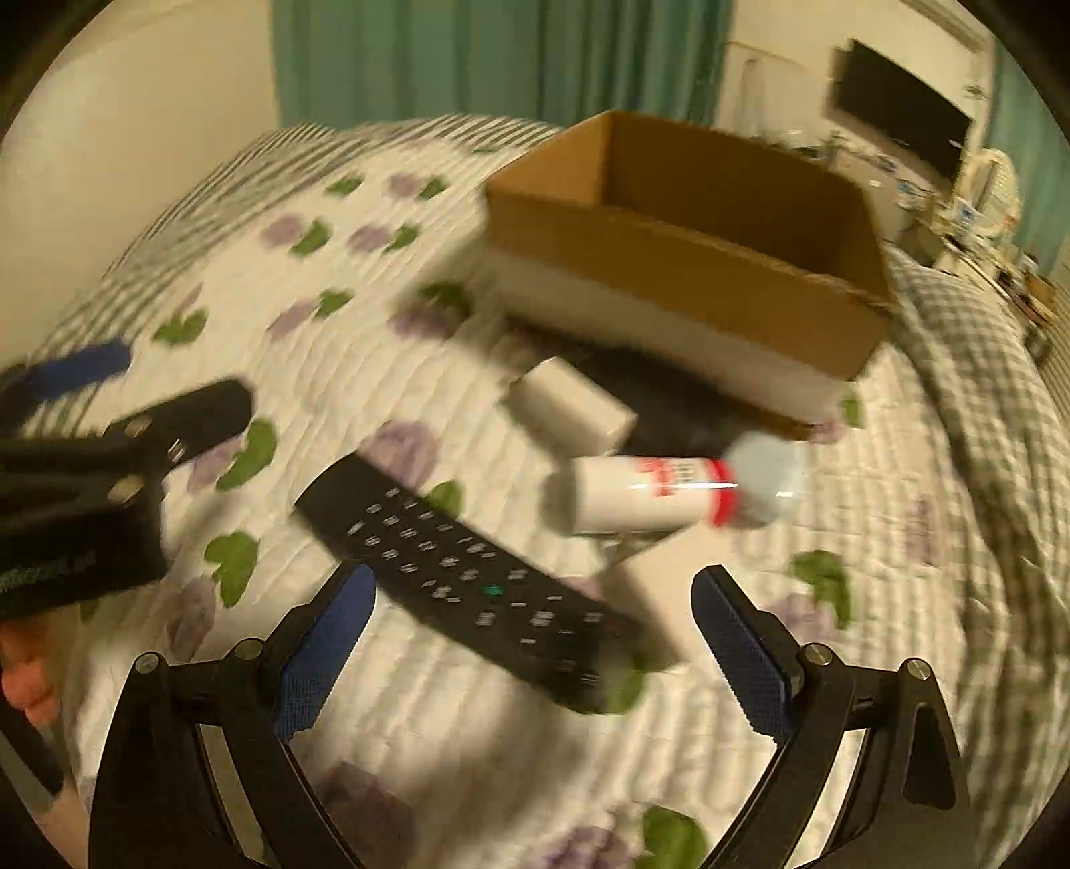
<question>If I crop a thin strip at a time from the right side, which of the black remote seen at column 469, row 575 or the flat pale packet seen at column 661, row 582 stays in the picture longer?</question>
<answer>the black remote</answer>
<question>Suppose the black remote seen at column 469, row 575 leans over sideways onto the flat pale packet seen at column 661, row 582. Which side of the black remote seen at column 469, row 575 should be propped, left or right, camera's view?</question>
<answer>right</answer>
